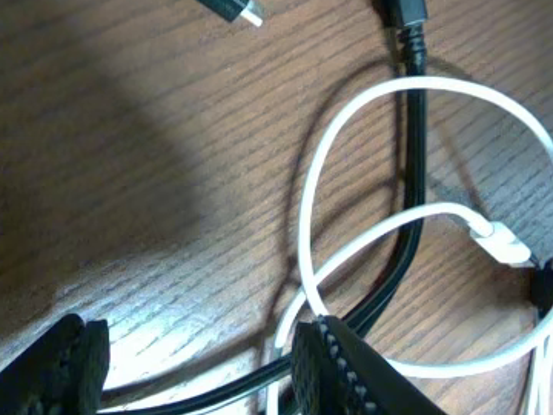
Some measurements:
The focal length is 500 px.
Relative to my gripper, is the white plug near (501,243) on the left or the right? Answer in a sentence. Aligning the TCP with the white plug near (501,243) requires a shift to the right.
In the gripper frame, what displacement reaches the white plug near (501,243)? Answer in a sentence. In the gripper frame, the offset from the fingertips to the white plug near (501,243) is 100 mm to the right, 22 mm down and 66 mm forward.
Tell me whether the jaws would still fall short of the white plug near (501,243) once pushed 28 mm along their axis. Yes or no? Yes.
